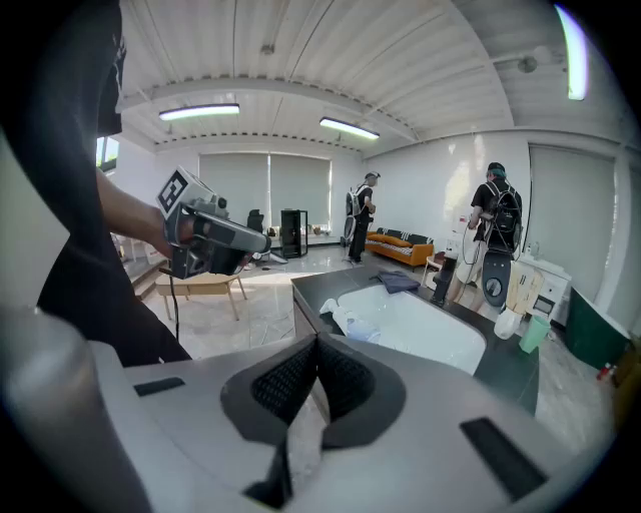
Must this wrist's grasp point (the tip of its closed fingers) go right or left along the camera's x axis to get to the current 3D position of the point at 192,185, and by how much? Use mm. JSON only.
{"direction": "left", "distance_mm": 164}

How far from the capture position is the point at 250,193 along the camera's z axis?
3.281 m

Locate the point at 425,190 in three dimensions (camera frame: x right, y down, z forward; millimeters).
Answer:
(2235, -1424, 2674)

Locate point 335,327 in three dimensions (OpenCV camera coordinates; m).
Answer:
(0.038, 0.174, 0.359)

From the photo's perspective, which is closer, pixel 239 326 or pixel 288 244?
pixel 239 326

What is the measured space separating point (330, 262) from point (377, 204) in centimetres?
229.0

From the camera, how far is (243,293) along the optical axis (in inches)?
66.02

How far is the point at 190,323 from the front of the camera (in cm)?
118.0

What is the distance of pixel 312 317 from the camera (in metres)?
0.430

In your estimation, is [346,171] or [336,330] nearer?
[336,330]

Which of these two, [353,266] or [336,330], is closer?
[336,330]

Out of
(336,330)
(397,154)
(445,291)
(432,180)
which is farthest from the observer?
(397,154)

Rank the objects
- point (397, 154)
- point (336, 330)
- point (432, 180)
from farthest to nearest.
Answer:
1. point (397, 154)
2. point (432, 180)
3. point (336, 330)

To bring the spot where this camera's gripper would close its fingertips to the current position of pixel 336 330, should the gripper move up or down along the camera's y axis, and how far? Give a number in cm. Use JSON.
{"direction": "down", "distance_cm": 12.5}

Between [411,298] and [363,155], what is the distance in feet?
15.815

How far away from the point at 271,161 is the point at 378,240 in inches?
129.78

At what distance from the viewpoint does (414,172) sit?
2806 millimetres

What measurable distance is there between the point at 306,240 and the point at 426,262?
263.9cm

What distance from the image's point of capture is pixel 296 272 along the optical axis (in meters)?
2.574

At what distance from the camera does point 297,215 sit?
3.074 meters

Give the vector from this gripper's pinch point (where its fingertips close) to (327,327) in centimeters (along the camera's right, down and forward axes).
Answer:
(2.5, 12.3, 25.6)

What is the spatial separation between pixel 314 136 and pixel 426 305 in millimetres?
4176

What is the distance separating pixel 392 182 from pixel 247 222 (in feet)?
12.093

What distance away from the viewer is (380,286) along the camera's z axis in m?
0.597

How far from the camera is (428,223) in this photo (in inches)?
108.34

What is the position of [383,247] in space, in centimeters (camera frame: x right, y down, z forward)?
(145.3, -22.6, 331.5)

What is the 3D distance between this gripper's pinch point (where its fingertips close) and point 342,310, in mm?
270
